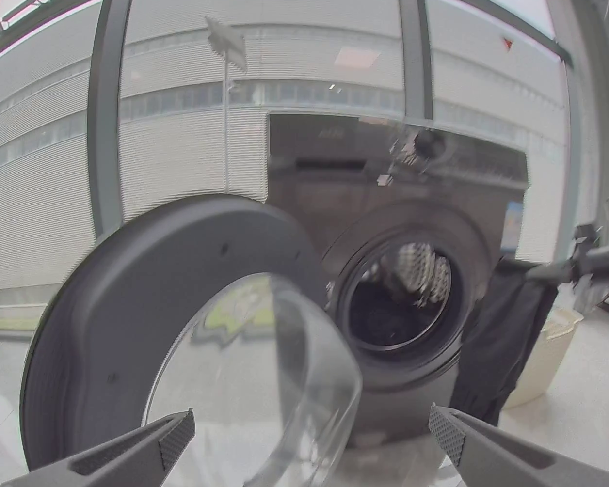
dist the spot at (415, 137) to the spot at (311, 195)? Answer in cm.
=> 21.7 centimeters
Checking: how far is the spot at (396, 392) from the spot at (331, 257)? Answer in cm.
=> 39.4 centimeters
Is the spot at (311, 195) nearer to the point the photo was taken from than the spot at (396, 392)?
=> yes
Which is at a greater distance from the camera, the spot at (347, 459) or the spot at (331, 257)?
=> the spot at (347, 459)
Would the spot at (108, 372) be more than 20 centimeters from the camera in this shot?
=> no
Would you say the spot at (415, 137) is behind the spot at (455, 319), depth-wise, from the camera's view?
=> no
